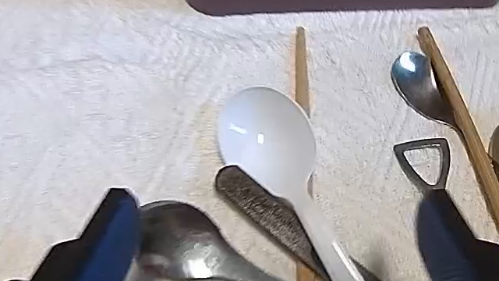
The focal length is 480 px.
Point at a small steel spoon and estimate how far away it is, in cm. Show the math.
Pixel: (415, 82)
Edge pixels: (404, 52), (430, 120)
Size in pixels = √((430 - 404)² + (120 - 52)²) = 73 px
Real size ≈ 3.4 cm
Depth = focal length × real size / size in pixels = 480 × 3.4 / 73 = 22.4 cm
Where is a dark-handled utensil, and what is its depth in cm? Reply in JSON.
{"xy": [274, 215], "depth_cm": 16.6}
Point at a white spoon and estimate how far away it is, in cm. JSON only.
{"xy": [274, 140], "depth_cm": 18.7}
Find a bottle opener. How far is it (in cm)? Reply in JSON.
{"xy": [426, 164], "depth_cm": 18.9}
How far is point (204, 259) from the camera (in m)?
0.15
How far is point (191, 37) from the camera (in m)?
0.21
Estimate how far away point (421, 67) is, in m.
0.21
